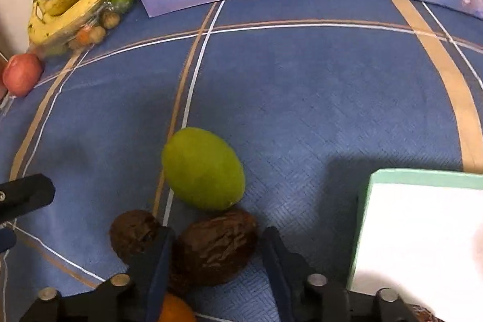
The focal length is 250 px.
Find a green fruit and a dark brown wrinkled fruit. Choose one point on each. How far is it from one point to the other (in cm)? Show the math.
Green fruit: at (202, 168), depth ~ 11.8 cm
Dark brown wrinkled fruit: at (215, 248), depth ~ 10.8 cm
Difference across the image ~ 3.7 cm
Depth difference = 11.8 - 10.8 = 1.0 cm
Total distance = sqrt(difference across the image**2 + depth difference**2) = sqrt(3.7**2 + 1.0**2) = 3.8 cm
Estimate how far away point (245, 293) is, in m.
0.116
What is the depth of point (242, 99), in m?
0.161
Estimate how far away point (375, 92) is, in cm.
12.9
